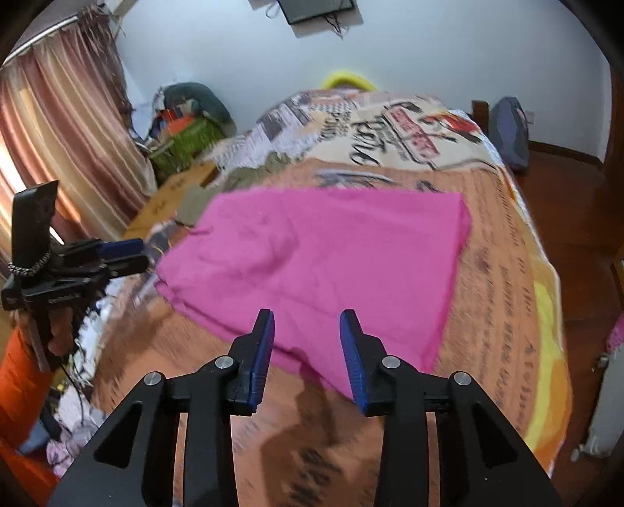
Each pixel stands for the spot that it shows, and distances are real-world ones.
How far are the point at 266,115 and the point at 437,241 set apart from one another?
2.496 feet

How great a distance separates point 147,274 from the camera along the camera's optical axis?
0.452 m

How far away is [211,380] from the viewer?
66mm

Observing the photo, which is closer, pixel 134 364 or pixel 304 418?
pixel 304 418

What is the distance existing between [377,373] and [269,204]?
0.288 meters

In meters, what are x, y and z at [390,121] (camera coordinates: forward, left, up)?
(0.485, -0.205, 0.329)

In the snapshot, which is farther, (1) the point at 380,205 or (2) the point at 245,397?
(1) the point at 380,205

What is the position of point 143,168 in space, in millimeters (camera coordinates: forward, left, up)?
(1477, 1260, 704)

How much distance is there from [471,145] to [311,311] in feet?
1.435

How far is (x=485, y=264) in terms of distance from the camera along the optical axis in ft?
0.680

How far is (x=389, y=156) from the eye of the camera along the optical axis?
39.7 centimetres

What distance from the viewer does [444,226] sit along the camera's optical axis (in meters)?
0.243

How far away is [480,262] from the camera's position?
211 mm

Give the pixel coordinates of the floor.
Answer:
(584,292)

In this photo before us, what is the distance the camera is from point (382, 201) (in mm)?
291

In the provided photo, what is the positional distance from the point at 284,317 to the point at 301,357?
1.57 inches

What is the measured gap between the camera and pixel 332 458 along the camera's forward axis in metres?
0.113
